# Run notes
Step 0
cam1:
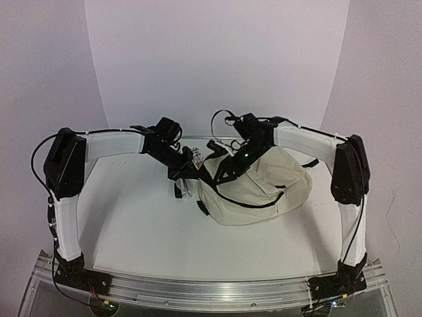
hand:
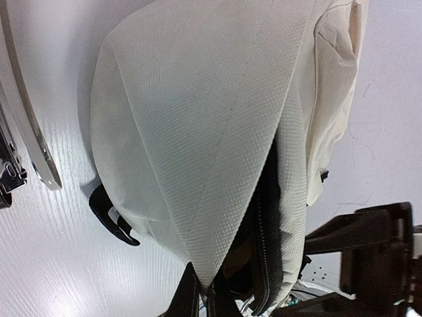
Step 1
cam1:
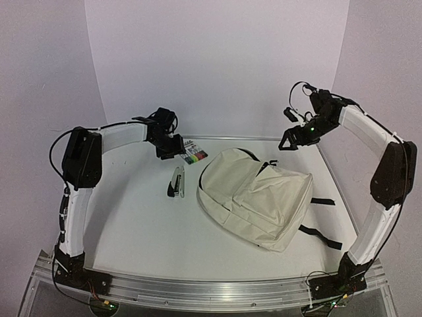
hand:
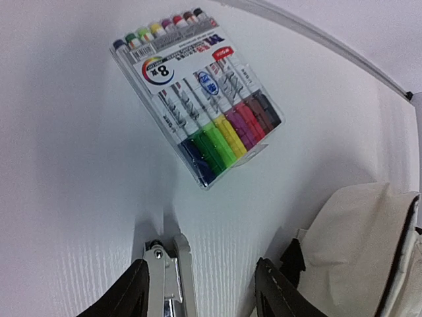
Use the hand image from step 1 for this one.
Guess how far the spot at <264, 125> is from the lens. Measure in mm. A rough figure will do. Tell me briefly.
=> About 202 mm.
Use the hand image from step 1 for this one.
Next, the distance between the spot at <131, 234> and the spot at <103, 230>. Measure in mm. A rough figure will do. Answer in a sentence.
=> I'd say 22 mm.
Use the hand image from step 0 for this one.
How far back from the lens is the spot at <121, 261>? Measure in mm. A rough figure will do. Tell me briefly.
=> Roughly 217 mm.
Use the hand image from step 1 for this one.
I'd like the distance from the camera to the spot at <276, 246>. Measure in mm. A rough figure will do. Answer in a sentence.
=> It's 215 mm away.
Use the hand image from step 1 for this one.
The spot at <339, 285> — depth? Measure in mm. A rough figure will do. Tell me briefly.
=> Estimated at 156 mm.
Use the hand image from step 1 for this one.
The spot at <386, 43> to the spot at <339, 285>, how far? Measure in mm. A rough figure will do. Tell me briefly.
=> Around 415 mm, point to point.
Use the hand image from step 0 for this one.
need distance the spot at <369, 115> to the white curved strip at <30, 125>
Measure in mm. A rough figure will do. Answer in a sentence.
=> It's about 690 mm.
